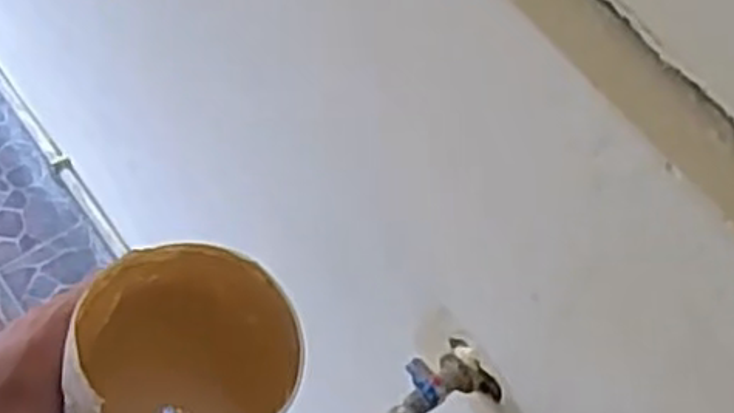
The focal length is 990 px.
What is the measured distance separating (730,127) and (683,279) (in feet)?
0.244

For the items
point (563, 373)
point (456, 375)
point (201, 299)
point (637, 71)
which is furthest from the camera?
point (456, 375)

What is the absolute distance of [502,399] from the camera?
73.5cm

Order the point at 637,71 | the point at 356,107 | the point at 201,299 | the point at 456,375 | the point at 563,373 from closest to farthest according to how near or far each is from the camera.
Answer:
the point at 201,299 < the point at 637,71 < the point at 563,373 < the point at 456,375 < the point at 356,107

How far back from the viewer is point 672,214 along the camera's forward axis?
1.557 feet

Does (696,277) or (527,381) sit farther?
(527,381)

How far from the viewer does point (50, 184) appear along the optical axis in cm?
165.4

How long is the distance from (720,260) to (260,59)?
118.3 cm

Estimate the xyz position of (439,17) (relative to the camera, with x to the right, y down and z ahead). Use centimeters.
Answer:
(9.7, -25.5, 135.1)

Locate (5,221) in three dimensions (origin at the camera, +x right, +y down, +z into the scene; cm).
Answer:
(-60.6, 2.6, 162.3)

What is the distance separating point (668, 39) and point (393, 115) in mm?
1031

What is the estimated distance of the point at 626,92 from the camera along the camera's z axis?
1.575 feet

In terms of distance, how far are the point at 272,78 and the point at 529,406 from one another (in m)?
0.957

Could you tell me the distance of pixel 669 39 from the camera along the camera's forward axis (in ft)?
1.567

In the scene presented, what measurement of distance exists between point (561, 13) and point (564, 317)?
191 millimetres

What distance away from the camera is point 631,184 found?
49.3 centimetres

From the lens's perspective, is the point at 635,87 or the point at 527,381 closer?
the point at 635,87

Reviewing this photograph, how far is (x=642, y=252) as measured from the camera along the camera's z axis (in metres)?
0.507

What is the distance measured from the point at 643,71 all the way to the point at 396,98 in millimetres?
987

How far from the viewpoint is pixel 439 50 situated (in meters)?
1.396

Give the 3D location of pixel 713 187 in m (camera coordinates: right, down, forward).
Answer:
(0.155, -0.008, 0.460)

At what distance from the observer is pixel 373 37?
4.783ft

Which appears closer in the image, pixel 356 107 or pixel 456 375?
pixel 456 375
